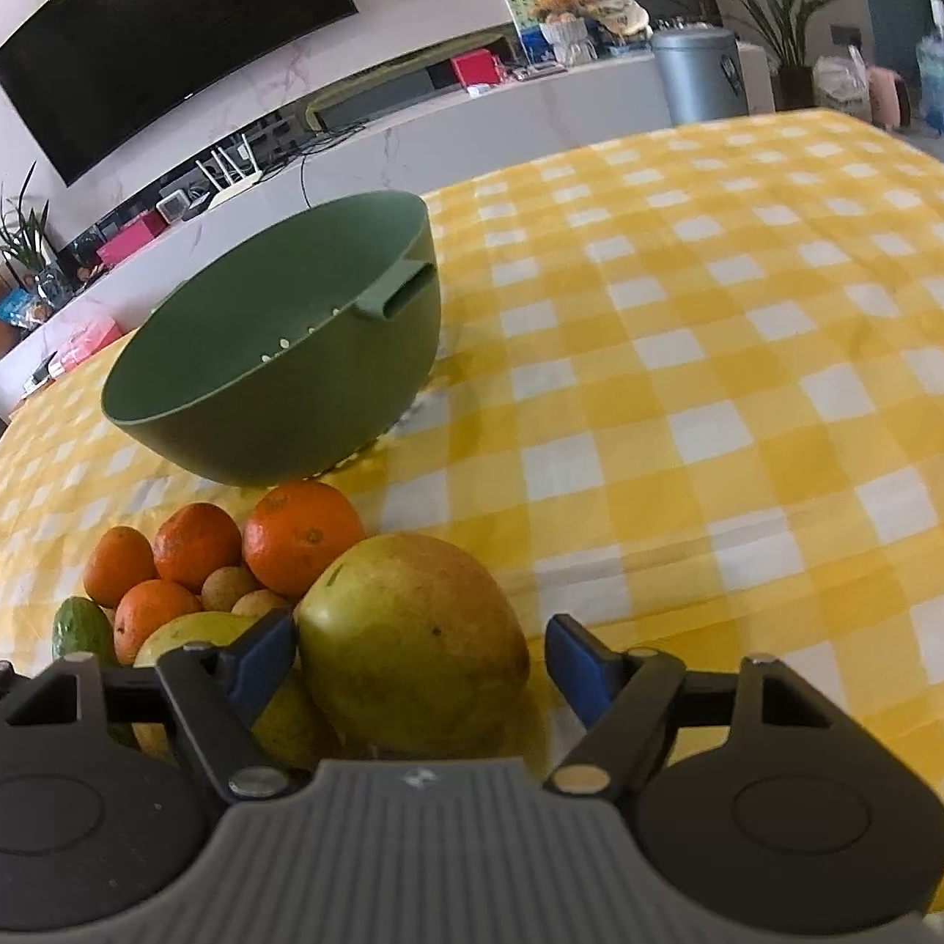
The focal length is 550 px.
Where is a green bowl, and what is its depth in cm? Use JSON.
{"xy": [301, 344], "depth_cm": 19.1}
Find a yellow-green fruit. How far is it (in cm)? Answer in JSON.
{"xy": [411, 639], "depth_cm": 13.2}
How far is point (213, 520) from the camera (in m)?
0.234
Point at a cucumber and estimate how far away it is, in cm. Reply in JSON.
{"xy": [81, 626], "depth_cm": 22.1}
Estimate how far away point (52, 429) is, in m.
0.511
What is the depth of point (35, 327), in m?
1.799
